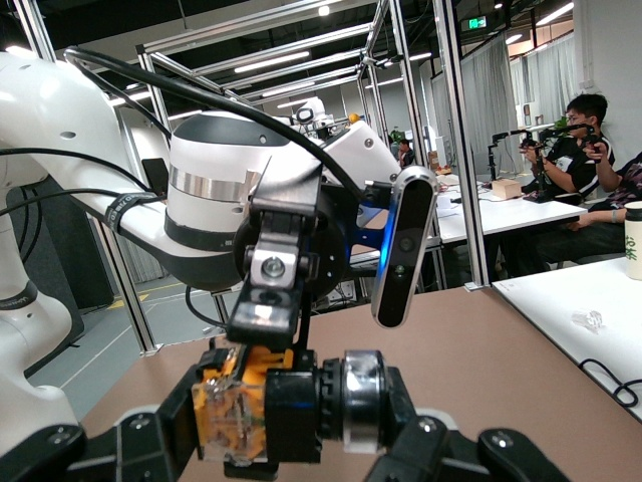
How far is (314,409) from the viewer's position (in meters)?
0.124

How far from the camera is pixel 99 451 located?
4.25 inches

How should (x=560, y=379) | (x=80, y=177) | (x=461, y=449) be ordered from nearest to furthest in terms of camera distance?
(x=461, y=449) < (x=80, y=177) < (x=560, y=379)

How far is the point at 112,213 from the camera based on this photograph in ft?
1.165

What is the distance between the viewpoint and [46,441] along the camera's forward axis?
102mm

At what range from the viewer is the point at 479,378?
0.820 meters

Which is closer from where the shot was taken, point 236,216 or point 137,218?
point 236,216

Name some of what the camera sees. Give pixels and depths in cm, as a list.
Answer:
- switch (272,406): 12.6 cm

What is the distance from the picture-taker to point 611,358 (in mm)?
785

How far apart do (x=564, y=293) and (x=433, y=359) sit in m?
0.465

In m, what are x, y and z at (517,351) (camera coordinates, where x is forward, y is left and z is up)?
(0.876, -0.440, -0.248)

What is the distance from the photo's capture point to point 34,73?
395 millimetres

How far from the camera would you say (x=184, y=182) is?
28.3cm

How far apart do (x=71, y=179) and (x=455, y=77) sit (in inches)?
41.54

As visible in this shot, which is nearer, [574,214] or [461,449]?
[461,449]

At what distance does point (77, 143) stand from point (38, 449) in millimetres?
377

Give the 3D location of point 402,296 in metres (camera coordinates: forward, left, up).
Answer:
(0.228, -0.047, -0.032)

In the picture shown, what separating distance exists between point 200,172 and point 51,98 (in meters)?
0.238
